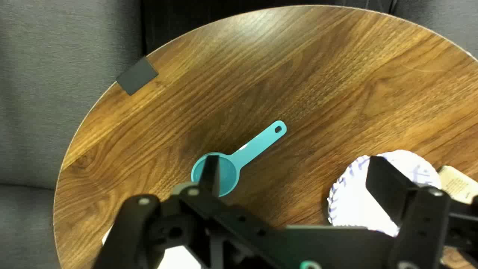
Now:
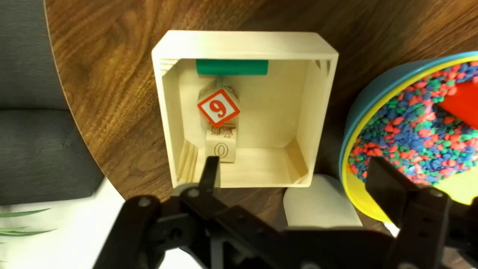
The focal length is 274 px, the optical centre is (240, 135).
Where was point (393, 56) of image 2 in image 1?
hidden
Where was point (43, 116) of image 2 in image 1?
[40, 196]
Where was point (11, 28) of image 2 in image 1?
[33, 127]
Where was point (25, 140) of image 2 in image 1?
[18, 217]
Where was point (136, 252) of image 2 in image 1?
on the gripper
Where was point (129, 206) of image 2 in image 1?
on the gripper
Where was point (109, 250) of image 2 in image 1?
on the gripper
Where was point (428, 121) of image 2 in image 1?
out of view
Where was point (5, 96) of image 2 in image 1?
[13, 176]
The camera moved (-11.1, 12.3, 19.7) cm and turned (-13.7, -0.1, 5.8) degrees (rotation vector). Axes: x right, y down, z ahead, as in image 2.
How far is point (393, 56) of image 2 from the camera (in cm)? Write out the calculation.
Same point in image 1: hidden, so can't triangulate
Depth ≈ 26.4 cm
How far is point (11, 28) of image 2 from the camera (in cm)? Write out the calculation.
Same point in image 1: (33, 127)
Lens distortion: small
Without the rotation = (33, 127) rotated by (13.7, 0.1, -5.8) degrees = (25, 82)
Shift in y = 82 - 28 = 54 px
Pixels from centre = 82 - 135 = -53 px
Depth = (focal length · move down - pixels from centre · move ahead) / shift = (274 · 12.3 - (-53) · 19.7) / 54 = (3370.2 - (-1044.1)) / 54 = 4414.3 / 54 = 81.7 cm
